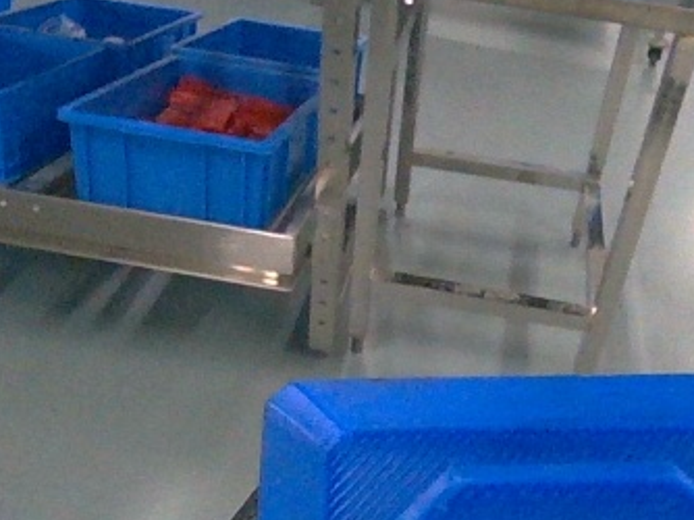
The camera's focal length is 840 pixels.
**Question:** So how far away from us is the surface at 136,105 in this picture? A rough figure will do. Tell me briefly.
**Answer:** The surface at 136,105 has a depth from the camera of 1.65 metres.

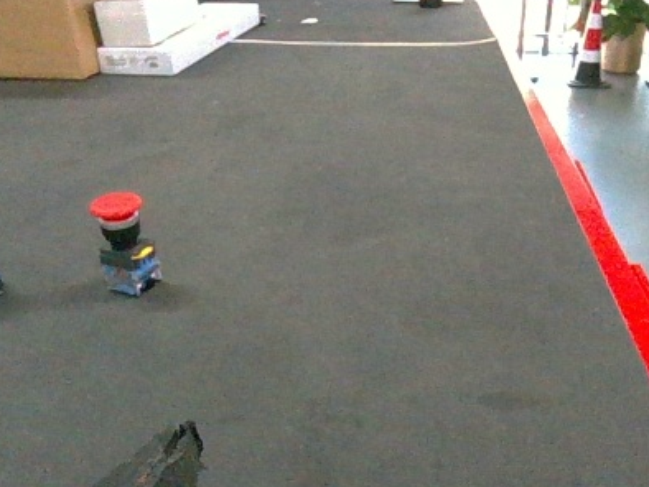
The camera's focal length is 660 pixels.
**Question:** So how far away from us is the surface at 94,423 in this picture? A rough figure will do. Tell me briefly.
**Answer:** The surface at 94,423 has a depth from the camera of 0.43 metres.

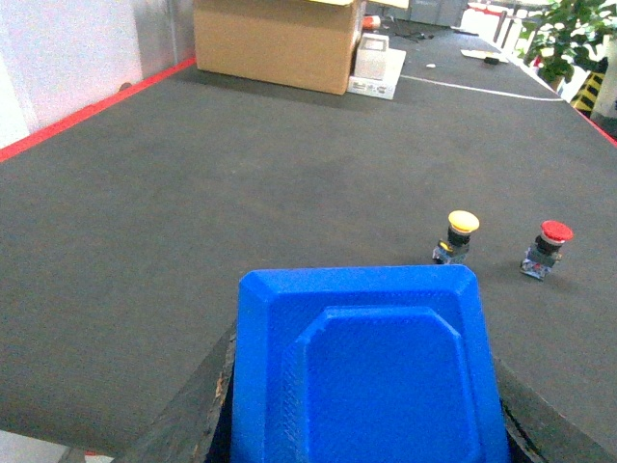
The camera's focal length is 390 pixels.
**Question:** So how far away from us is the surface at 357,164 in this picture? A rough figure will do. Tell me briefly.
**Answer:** The surface at 357,164 has a depth from the camera of 0.81 metres.

